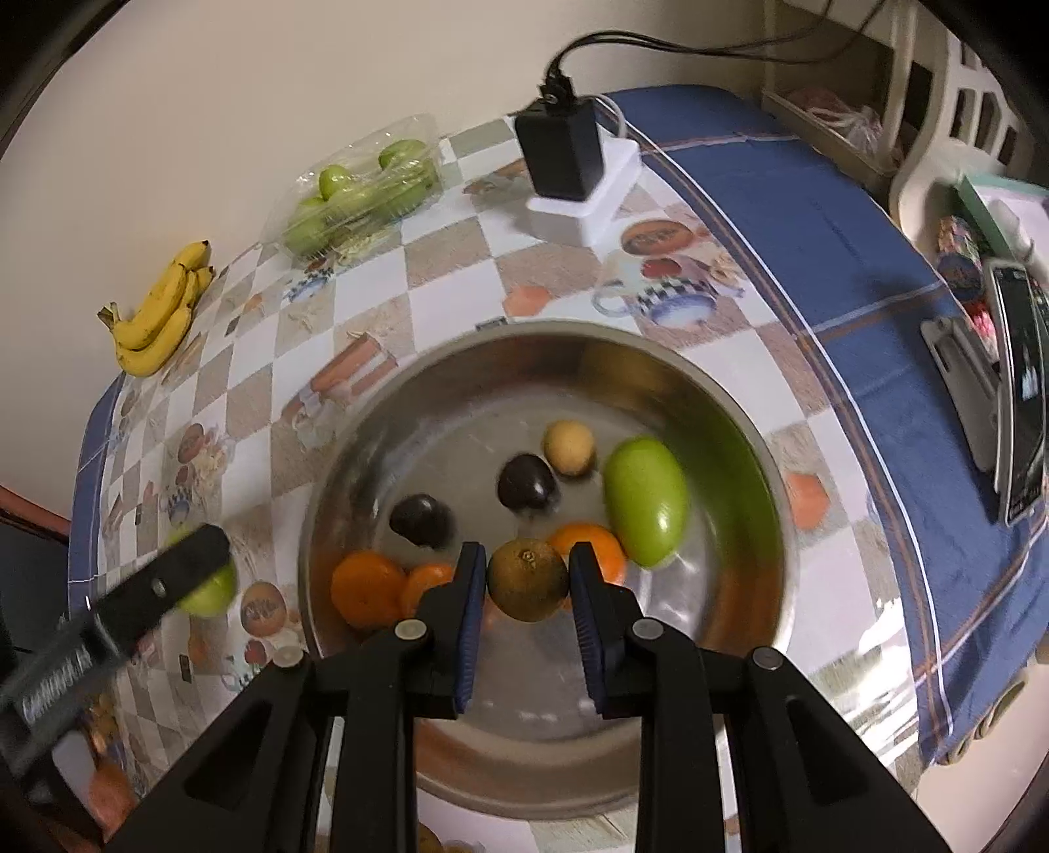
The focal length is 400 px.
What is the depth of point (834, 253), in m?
0.198
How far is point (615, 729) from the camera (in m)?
0.149
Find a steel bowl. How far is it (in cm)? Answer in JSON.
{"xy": [530, 750], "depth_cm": 15.2}
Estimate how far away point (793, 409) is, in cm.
17.6
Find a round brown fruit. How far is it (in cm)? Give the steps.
Location: (566, 439)
Opposite edges: (568, 420), (568, 476)
Size in pixels = 476 − 420 = 56 px
Physical size ≈ 2.6 cm
Depth = focal length × physical size / size in pixels = 400 × 2.6 / 56 = 18.6 cm
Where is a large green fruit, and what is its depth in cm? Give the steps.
Location: (646, 490)
Opposite edges: (628, 439), (666, 556)
Size in pixels = √((666 − 628)² + (556 − 439)²) = 123 px
Physical size ≈ 5.0 cm
Depth = focal length × physical size / size in pixels = 400 × 5.0 / 123 = 16.3 cm
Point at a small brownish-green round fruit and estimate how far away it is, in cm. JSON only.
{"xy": [526, 569], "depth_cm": 11.2}
